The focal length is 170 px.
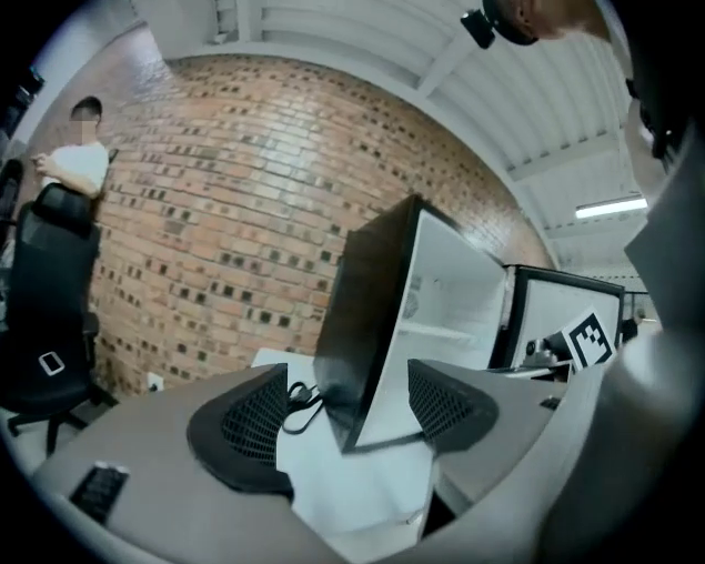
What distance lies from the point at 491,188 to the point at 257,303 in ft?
6.575

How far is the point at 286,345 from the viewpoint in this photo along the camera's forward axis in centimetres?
65.6

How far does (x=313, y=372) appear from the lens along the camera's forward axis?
0.531 meters

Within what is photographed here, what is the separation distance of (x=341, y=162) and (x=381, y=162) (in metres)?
0.231

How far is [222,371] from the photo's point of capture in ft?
1.833

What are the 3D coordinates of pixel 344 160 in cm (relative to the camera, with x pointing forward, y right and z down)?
(72.4, -3.7, -60.4)

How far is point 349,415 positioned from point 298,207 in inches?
28.76

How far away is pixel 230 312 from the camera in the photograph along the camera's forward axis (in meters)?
0.581

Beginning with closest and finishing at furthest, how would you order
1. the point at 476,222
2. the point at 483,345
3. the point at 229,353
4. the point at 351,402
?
the point at 351,402, the point at 483,345, the point at 229,353, the point at 476,222

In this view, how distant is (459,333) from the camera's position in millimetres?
373

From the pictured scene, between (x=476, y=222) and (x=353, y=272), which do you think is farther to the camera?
(x=476, y=222)

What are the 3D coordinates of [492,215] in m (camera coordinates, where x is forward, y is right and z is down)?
(1.157, 1.215, -0.567)

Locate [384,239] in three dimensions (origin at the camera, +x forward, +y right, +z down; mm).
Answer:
(319, 63, -84)

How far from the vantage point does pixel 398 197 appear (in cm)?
82.1

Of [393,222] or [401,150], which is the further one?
[401,150]

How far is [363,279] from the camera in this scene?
36.0cm

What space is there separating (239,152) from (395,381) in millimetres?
1139

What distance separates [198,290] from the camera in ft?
1.753

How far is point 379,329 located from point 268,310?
0.540m

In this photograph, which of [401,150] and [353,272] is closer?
[353,272]

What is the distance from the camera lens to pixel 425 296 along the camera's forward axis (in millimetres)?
548

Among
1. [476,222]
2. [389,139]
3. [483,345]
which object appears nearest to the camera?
[483,345]

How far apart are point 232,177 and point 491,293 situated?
1.071m
